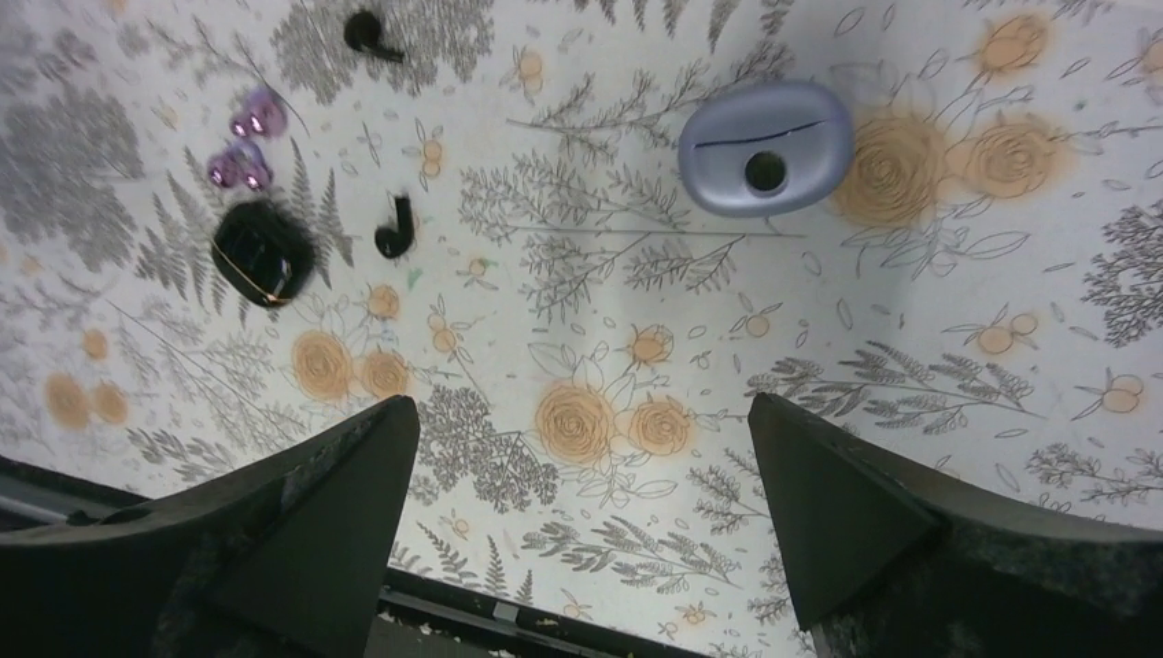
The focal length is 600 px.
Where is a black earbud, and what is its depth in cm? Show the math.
Position in the image: (394, 239)
Opposite edges: (384, 255), (410, 210)
Size in the image = sqrt((410 - 384)^2 + (255 - 210)^2) = 52 px
Physical size ≈ 2.5 cm
Depth = focal length * physical size / size in the image = 600 * 2.5 / 52 = 28.8 cm
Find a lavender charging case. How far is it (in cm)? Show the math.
Position in the image: (764, 143)
Opposite edges: (679, 168), (852, 131)
Size in the image = sqrt((852 - 679)^2 + (168 - 131)^2) = 177 px
Physical size ≈ 6.2 cm
Depth = focal length * physical size / size in the image = 600 * 6.2 / 177 = 21.0 cm
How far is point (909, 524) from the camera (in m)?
0.078
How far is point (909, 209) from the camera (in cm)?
22.7
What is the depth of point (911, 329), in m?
0.236
